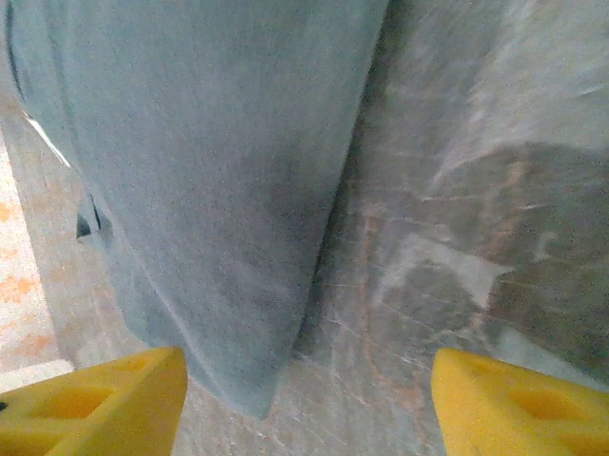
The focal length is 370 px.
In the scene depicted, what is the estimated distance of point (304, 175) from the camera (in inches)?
4.51

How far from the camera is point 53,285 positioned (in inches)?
20.79

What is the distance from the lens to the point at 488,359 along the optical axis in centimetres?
8.1

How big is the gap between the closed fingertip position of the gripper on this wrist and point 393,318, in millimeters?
40

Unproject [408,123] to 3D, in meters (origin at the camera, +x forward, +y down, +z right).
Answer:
(0.098, -0.027, 0.027)

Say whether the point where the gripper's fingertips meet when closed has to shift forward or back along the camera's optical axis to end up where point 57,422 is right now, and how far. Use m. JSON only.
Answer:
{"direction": "back", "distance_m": 0.034}

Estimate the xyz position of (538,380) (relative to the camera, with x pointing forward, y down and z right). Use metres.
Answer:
(0.073, 0.031, 0.045)

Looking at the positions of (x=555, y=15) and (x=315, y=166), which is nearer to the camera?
(x=555, y=15)

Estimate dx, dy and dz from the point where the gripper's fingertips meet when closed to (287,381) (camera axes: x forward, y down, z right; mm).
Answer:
(86, 41, -10)

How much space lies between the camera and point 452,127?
91 mm

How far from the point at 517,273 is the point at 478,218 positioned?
0.053ft

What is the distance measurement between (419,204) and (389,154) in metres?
0.016

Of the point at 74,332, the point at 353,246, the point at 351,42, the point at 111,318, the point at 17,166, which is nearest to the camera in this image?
the point at 351,42

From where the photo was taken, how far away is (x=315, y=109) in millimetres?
106

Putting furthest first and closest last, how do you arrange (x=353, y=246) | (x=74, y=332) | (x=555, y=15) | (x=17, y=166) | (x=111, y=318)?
(x=74, y=332)
(x=17, y=166)
(x=111, y=318)
(x=353, y=246)
(x=555, y=15)

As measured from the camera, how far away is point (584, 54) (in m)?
0.070

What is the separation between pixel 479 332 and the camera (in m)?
0.103

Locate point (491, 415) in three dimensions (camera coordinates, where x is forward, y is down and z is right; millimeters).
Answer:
(65, 34, 32)

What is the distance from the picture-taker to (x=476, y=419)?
0.232 ft

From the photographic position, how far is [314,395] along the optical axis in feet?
0.548

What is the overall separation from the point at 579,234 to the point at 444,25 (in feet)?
0.182

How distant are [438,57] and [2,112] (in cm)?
50.4

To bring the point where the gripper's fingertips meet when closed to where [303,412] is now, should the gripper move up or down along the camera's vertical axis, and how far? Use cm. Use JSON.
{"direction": "down", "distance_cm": 5.5}

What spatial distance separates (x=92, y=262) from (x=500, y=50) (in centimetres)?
37.4

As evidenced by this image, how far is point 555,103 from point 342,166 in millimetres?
54

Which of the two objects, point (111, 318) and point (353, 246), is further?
point (111, 318)
